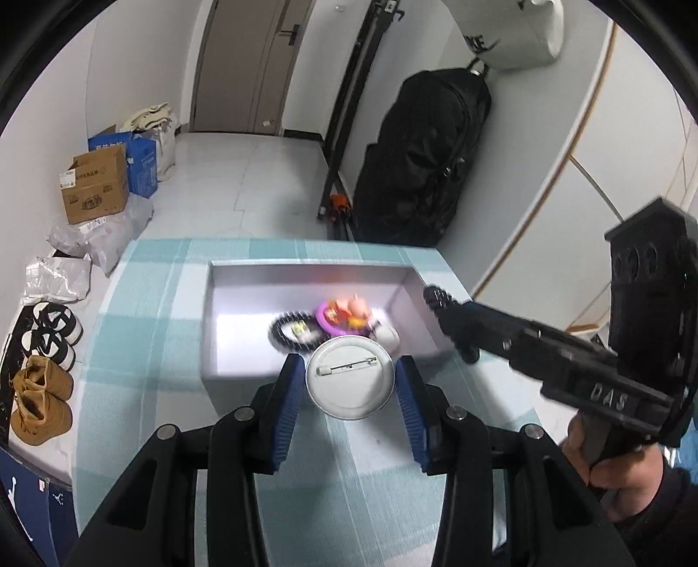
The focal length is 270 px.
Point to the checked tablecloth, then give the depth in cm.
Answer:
(144, 332), 18.4 cm

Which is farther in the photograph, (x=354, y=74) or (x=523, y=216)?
(x=354, y=74)

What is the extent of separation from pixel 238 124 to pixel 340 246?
2.28m

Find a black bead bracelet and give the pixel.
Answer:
[286,333]

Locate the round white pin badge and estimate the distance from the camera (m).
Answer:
[350, 378], 0.120 m

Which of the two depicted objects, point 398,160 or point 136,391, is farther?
point 398,160

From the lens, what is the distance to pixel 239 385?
136 millimetres

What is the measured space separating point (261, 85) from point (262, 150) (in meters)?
0.69

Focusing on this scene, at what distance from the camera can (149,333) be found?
0.608ft

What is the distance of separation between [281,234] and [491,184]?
0.81m

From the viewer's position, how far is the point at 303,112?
190.6 centimetres

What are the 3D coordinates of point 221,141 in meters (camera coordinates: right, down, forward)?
(-0.976, -1.203, 1.654)

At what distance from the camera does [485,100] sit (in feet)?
1.19

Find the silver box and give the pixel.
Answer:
(210,332)

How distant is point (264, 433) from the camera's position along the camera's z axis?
0.230ft

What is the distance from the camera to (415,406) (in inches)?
3.27

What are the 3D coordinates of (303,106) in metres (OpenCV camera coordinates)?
(-0.382, -1.639, 1.860)

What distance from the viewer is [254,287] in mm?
210

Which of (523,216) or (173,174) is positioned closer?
(523,216)

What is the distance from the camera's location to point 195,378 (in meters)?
0.18

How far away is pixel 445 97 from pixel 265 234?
82.6 cm
